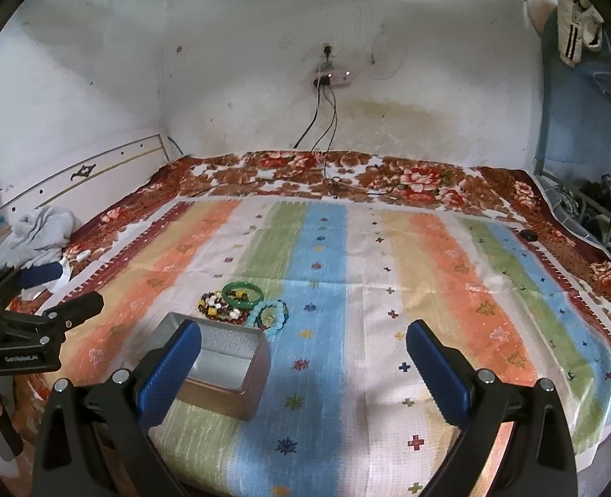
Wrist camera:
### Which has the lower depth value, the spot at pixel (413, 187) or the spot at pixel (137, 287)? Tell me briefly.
The spot at pixel (137, 287).

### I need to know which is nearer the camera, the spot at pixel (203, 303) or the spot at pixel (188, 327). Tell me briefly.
It's the spot at pixel (188, 327).

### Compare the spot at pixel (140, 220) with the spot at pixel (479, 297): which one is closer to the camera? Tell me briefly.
The spot at pixel (479, 297).

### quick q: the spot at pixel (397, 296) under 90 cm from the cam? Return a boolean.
True

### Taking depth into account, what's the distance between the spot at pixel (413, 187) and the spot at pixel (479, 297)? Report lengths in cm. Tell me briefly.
approx 62.7 cm

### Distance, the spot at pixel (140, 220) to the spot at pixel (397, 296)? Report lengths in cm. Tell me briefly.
Just about 81.1 cm.

